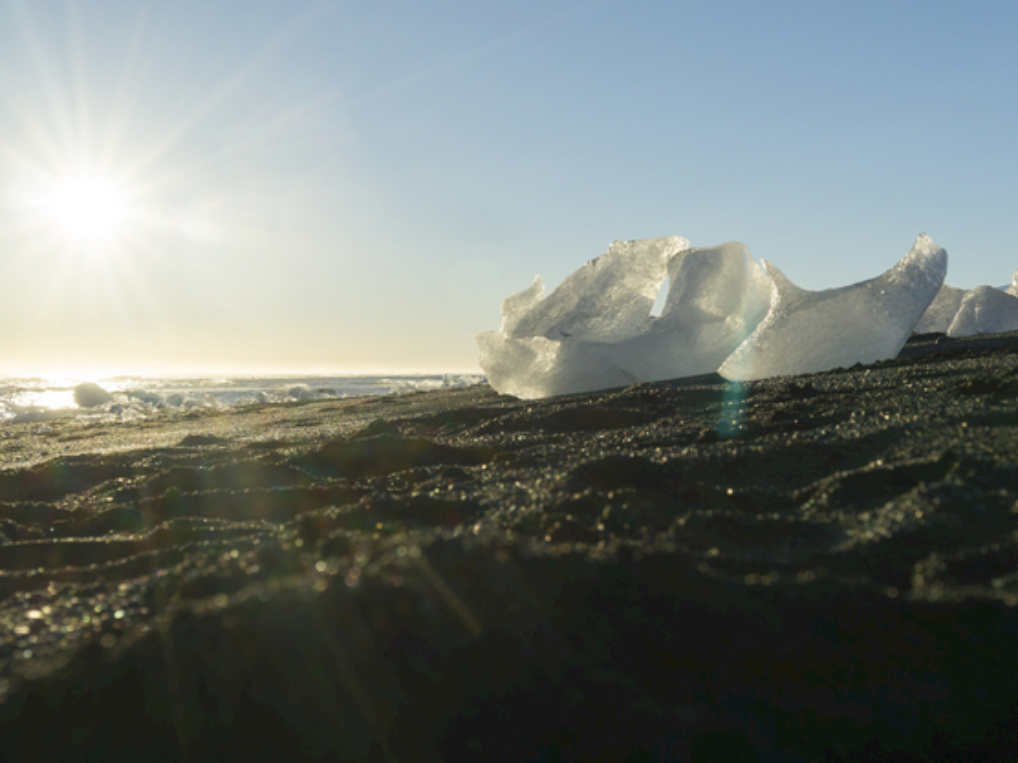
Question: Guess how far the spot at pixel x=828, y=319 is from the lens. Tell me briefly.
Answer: Looks like 2.99 m.

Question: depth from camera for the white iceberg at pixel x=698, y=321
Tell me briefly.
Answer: The depth is 3.21 m.

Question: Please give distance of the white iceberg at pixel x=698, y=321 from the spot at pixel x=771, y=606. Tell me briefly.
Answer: Close to 2.00 m.

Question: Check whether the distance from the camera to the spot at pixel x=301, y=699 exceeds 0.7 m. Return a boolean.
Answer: True

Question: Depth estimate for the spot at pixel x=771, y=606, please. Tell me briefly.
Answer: The spot at pixel x=771, y=606 sits about 1.28 m away.

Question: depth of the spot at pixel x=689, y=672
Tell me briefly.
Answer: Looks like 1.24 m.

